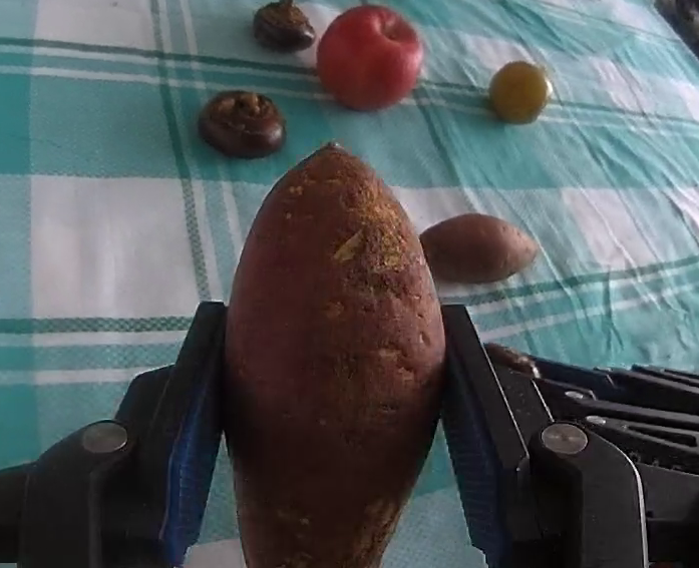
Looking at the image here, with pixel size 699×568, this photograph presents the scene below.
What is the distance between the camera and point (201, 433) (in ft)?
0.304

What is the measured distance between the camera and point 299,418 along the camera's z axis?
0.098 meters

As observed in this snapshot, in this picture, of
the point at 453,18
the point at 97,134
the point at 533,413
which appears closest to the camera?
the point at 533,413

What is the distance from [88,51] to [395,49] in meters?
0.184

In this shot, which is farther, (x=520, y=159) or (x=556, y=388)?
(x=520, y=159)

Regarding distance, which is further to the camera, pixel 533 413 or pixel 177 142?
pixel 177 142

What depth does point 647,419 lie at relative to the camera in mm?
230

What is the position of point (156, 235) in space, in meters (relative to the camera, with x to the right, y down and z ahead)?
(-0.091, -0.021, 0.283)

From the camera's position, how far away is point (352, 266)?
0.103m

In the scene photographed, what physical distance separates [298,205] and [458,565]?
8.60 inches

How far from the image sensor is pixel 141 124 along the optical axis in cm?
31.1

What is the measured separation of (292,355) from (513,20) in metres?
0.575

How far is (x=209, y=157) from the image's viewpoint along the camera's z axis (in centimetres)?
32.0

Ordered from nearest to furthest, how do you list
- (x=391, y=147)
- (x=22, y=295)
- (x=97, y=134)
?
(x=22, y=295) → (x=97, y=134) → (x=391, y=147)

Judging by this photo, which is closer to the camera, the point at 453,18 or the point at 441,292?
the point at 441,292

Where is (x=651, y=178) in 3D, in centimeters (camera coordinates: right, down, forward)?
(28.0, -8.7, 52.0)

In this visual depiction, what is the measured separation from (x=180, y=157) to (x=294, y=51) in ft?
0.441

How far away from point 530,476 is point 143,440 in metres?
0.054

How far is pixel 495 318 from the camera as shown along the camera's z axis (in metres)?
0.348

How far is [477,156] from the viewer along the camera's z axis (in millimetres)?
419

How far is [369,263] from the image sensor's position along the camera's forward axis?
0.342 feet

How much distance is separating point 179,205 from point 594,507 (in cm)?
26.1

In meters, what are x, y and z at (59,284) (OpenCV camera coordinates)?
(-0.125, 0.004, 0.249)
